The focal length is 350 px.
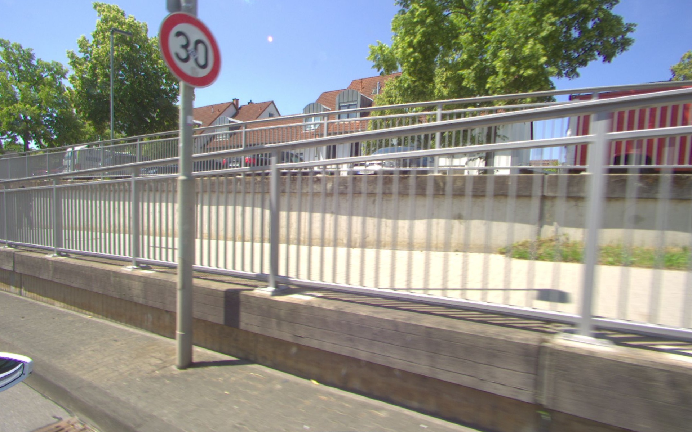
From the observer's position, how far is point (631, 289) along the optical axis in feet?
11.7

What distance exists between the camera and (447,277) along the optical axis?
4.08 meters

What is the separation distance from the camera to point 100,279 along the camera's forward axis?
473cm

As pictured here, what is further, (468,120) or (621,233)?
(621,233)

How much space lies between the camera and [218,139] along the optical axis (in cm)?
931

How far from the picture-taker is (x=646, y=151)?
181cm

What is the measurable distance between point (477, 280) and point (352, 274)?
1452 mm

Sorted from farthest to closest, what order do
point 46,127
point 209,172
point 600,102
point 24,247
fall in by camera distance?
1. point 46,127
2. point 24,247
3. point 209,172
4. point 600,102

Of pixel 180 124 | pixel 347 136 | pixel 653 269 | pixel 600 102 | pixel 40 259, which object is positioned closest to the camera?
pixel 600 102

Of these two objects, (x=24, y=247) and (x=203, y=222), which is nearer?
(x=203, y=222)

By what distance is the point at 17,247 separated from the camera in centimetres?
697

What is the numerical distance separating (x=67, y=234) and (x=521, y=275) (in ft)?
22.0

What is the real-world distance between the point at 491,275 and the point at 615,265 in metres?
1.96

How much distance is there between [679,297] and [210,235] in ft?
15.0

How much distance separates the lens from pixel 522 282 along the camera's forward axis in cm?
395

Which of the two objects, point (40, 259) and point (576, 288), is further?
point (40, 259)

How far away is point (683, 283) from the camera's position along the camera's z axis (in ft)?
12.6

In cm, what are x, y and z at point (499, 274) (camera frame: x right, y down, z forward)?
(190, 62, 439)

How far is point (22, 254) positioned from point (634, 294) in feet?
29.5

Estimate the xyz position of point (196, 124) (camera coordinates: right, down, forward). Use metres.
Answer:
(-1.39, -0.87, 3.27)

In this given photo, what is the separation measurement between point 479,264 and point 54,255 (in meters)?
6.70

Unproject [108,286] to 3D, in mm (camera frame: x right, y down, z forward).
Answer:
(-3093, 797, 4598)

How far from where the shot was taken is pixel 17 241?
22.4 feet
